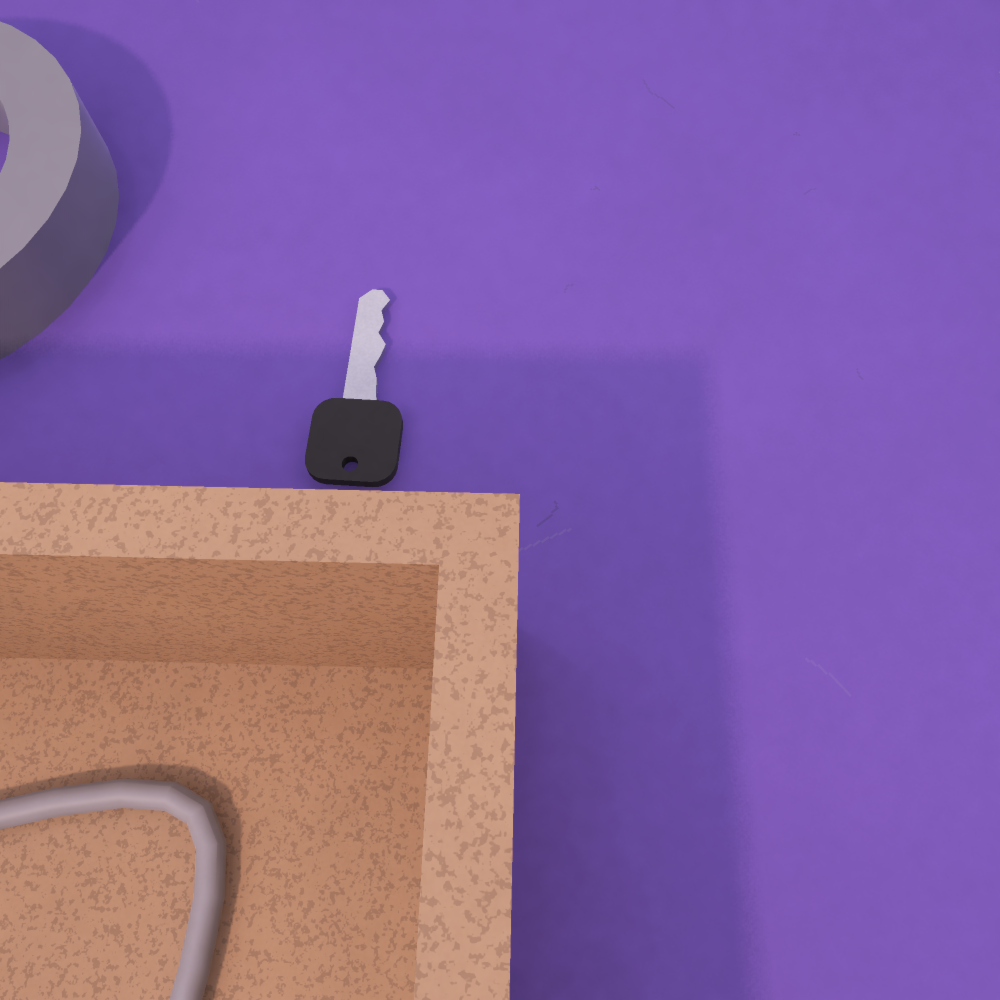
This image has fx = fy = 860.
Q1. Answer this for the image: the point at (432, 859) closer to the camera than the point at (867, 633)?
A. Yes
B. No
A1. A

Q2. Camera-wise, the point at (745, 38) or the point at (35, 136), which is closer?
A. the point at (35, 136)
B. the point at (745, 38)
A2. A

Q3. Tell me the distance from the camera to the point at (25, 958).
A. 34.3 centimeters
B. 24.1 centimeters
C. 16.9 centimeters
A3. C

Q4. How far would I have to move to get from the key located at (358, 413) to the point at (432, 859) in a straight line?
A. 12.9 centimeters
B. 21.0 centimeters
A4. A

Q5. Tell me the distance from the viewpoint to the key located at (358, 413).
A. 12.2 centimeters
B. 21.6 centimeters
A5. B

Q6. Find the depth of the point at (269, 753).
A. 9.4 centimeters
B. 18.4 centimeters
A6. B

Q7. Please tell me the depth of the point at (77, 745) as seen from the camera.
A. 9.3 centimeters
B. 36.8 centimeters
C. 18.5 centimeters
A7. C

